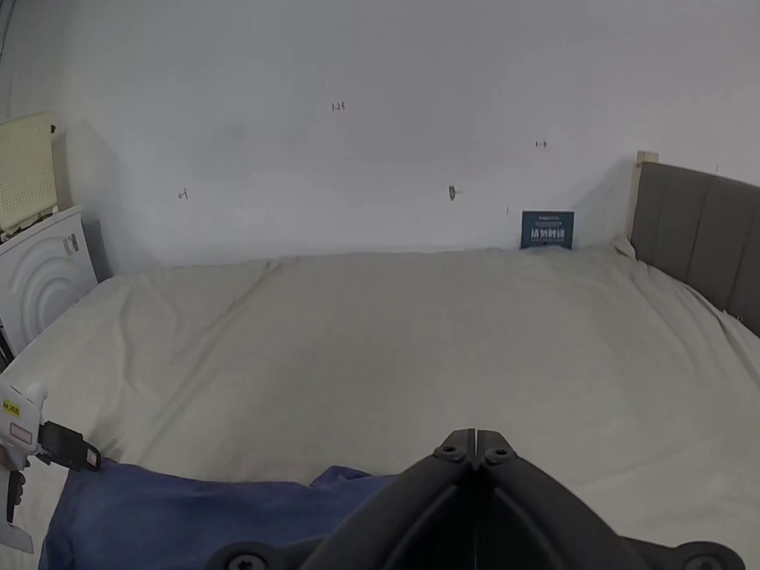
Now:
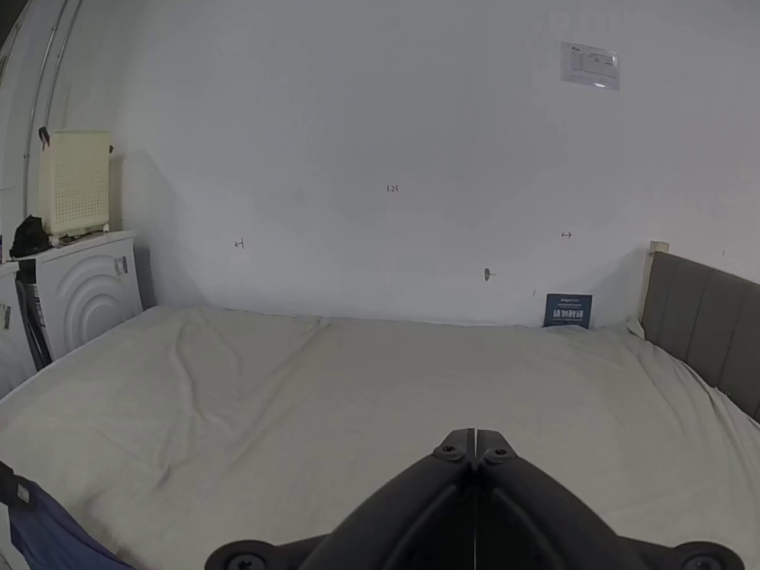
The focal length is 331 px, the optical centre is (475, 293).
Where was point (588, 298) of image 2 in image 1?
[569, 216]
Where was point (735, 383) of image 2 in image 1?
[748, 307]
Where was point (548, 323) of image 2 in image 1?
[525, 244]
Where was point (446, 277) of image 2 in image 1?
[406, 200]
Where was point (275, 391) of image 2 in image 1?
[210, 348]
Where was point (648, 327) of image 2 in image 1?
[639, 245]
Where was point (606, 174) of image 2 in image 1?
[583, 77]
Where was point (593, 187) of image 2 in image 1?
[570, 92]
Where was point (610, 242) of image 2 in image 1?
[591, 153]
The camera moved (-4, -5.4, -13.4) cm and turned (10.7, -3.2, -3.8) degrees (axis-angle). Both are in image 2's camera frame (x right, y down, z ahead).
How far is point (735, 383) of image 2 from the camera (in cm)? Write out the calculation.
Same point in image 1: (748, 307)
Lens distortion: too large to triangulate
Estimated depth ≈ 59.2 cm
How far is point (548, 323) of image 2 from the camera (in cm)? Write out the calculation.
Same point in image 1: (525, 244)
Lens distortion: small
Without the rotation = (525, 244) rotated by (-10.7, 3.2, 3.8) degrees = (545, 310)
Parallax in y = 310 - 323 = -13 px
Pixels from centre = 310 - 293 = 17 px
Depth = (focal length * move down - pixels from centre * move ahead) / parallax = (331 * (-5.4) - 17 * (-13.4)) / (-13) = (-1787.4 - (-227.8)) / (-13) = -1559.6 / (-13) = 120.0 cm
